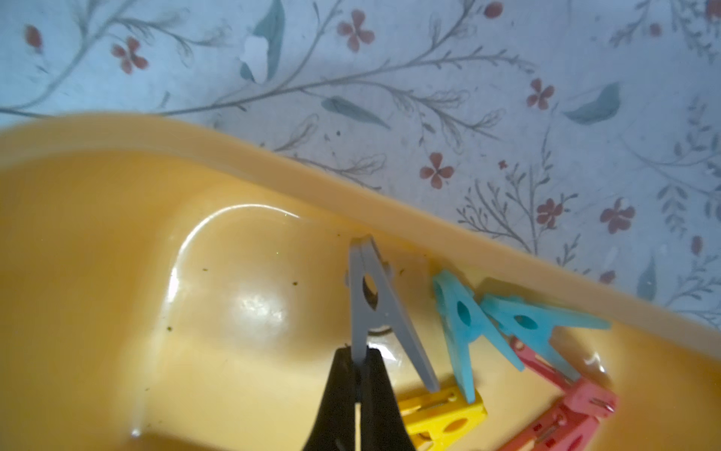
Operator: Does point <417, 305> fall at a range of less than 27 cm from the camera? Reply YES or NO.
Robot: YES
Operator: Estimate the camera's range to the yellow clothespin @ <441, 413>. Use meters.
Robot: I'd say 0.113 m.
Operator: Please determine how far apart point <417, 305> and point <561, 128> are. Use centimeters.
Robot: Best guess: 10.0 cm.
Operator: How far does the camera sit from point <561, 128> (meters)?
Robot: The depth is 0.115 m.
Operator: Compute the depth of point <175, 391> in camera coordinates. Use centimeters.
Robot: That's 11.4 cm.
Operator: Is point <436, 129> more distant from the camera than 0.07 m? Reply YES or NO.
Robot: YES
